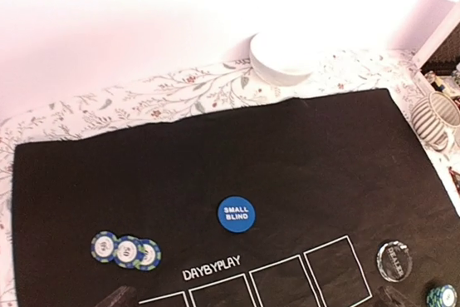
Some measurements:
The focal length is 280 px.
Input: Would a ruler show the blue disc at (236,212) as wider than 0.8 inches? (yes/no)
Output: Yes
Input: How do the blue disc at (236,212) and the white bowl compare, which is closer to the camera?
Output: blue disc
